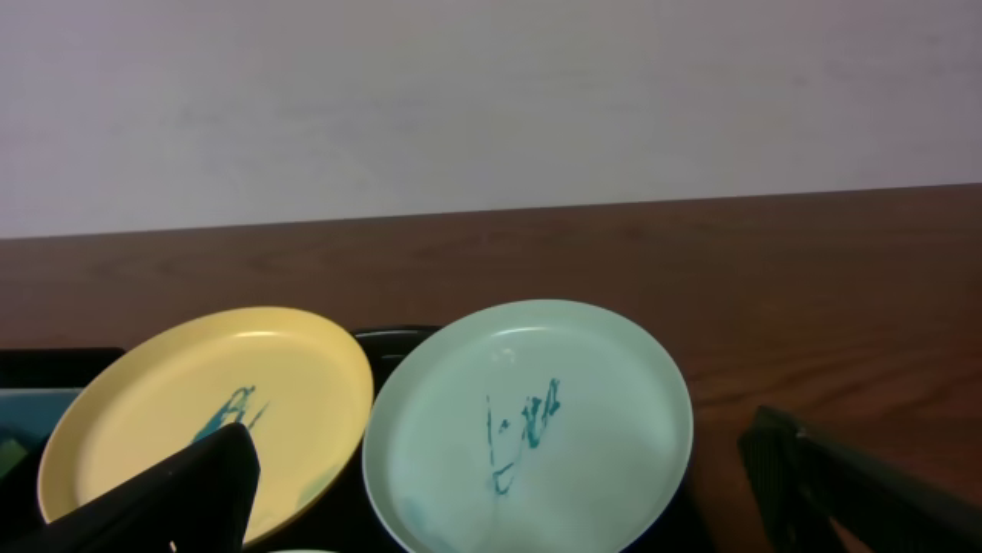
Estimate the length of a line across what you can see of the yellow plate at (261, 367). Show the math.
Actual span ≈ 17.6 cm
Edges: (73, 403), (360, 436)
Apparent span = √((360 − 73)² + (436 − 403)²) = 289 px
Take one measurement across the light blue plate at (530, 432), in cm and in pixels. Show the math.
Actual span ≈ 17.7 cm
Edges: (367, 427), (691, 427)
Apparent span = 691 − 367 = 324 px
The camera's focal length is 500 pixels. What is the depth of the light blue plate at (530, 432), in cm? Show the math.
Depth = focal length × actual span / apparent span = 500 × 17.7 / 324 = 27.3 cm
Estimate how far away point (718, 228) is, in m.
0.53
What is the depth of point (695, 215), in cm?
56.2
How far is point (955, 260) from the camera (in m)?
0.44
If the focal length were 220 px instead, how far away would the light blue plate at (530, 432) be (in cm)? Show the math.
Depth = focal length × actual span / apparent span = 220 × 17.7 / 324 = 12.0 cm
